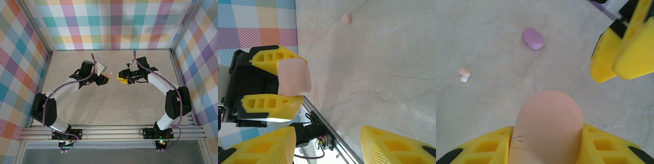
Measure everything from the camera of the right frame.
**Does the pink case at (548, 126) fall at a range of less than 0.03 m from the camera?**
No

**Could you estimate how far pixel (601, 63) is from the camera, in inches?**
5.8

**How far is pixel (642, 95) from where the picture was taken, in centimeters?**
39.0

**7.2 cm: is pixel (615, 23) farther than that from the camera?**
Yes

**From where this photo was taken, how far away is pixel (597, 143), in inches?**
2.6

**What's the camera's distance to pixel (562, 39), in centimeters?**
39.3

